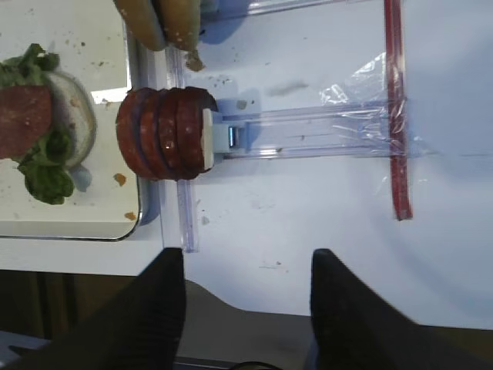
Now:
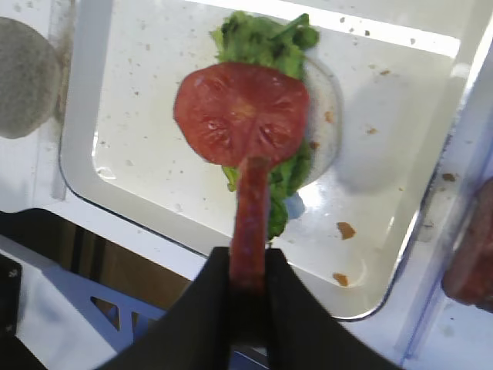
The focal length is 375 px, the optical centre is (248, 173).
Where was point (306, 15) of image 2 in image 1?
[36, 44]
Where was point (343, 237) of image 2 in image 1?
[121, 184]
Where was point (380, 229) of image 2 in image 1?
hidden
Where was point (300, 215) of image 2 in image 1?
[91, 181]
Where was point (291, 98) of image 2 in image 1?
[37, 97]
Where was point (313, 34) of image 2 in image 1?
[53, 56]
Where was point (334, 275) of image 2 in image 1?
[125, 215]
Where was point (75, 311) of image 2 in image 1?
out of view
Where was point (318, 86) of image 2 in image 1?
[60, 86]
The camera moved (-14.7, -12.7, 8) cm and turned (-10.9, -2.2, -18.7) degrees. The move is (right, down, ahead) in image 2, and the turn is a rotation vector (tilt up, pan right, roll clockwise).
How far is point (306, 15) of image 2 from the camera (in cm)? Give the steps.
In image 1: (36, 44)
Lens distortion: small
With the camera's turn undone = (36, 44) rotated by (10.9, 2.2, 18.7) degrees = (102, -105)
Shift in x = 102 - 306 = -204 px
Pixels from centre = 102 - 248 = -146 px
Depth = (focal length * move right - pixels from centre * move ahead) / shift = (375 * (-14.7) - (-146) * 8) / (-204) = (-5512.5 - (-1168)) / (-204) = -4344.5 / (-204) = 21.3 cm
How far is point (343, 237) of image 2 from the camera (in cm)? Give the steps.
In image 1: (121, 184)
Lens distortion: small
With the camera's turn undone = (121, 184) rotated by (10.9, 2.2, 18.7) degrees = (149, 74)
Shift in x = 149 - 343 = -194 px
Pixels from centre = 149 - 248 = -99 px
Depth = (focal length * move right - pixels from centre * move ahead) / shift = (375 * (-14.7) - (-99) * 8) / (-194) = (-5512.5 - (-792)) / (-194) = -4720.5 / (-194) = 24.3 cm
